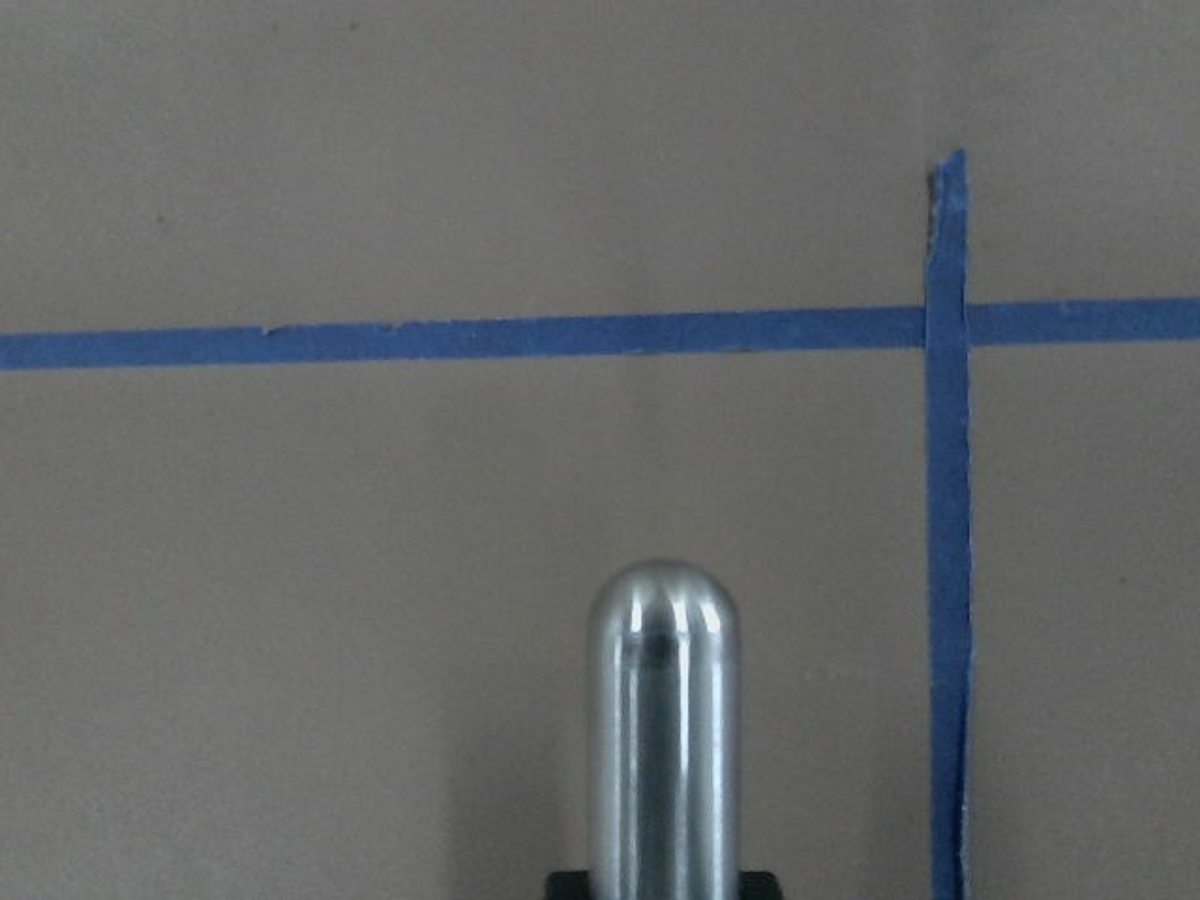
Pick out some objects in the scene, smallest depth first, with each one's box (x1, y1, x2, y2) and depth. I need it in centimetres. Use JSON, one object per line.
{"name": "blue tape", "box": [968, 298, 1200, 345], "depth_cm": 20.0}
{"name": "blue tape", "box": [926, 150, 973, 900], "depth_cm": 20.2}
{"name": "blue tape", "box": [0, 308, 924, 369], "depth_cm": 20.5}

